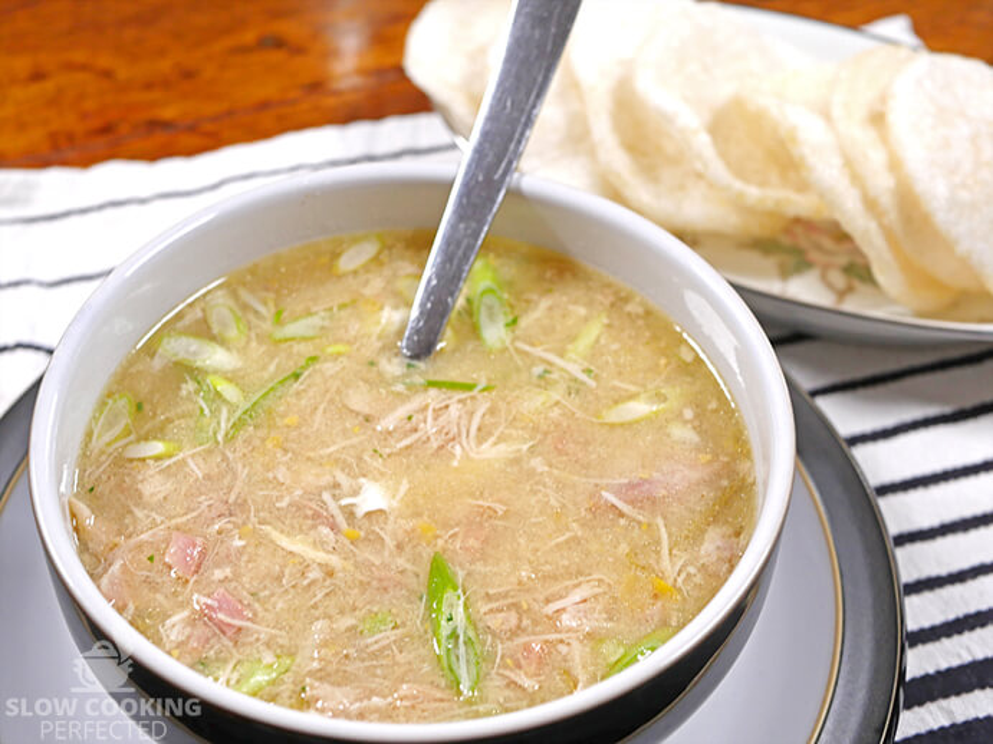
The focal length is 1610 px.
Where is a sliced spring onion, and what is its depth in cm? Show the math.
Pixel: (453, 628)
Edge pixels: (436, 553), (469, 694)
Size in the image = sqrt((469 - 436)^2 + (694 - 553)^2) = 145 px
Real size: about 2.6 cm
Distance = focal length * real size / size in the image = 1610 * 2.6 / 145 = 28.9 cm
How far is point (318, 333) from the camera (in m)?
0.344
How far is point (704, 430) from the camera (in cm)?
32.4
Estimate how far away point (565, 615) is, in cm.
28.9
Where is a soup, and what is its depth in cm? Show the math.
Pixel: (414, 484)
Edge pixels: (75, 490), (753, 479)
Size in the image = sqrt((753 - 75)^2 + (490 - 479)^2) = 678 px
Real size: about 13.0 cm
Distance = focal length * real size / size in the image = 1610 * 13.0 / 678 = 30.9 cm
